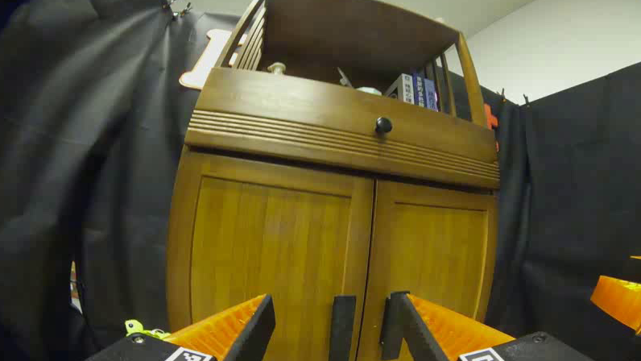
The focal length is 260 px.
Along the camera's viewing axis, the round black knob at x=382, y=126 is 35.0 centimeters out.
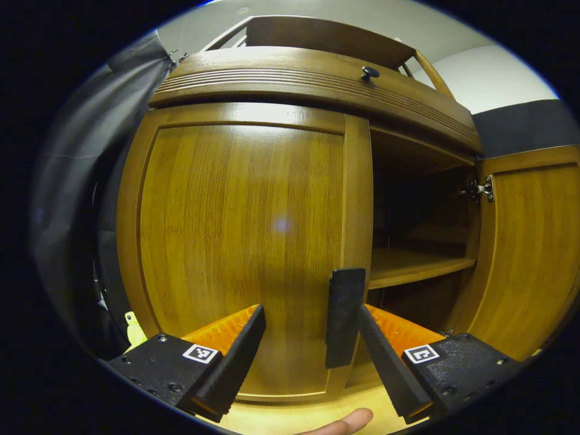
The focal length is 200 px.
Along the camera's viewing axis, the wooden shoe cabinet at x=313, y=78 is 16.9 centimeters out.
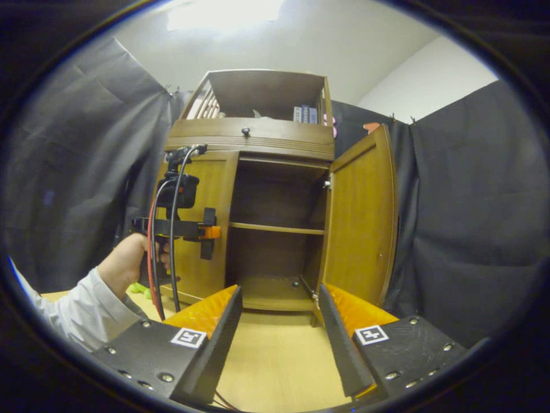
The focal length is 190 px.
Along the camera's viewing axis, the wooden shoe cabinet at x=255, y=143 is 50.2 centimeters out.
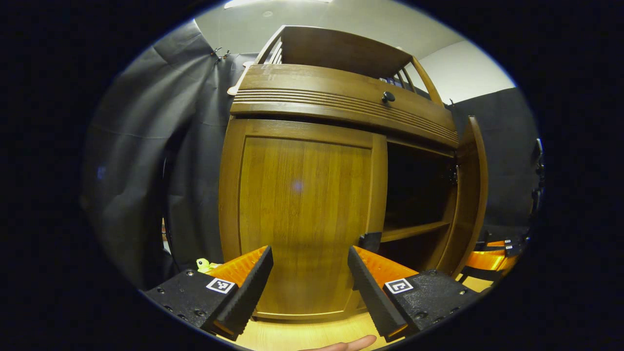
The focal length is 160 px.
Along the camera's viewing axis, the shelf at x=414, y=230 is 25.1 centimeters out.
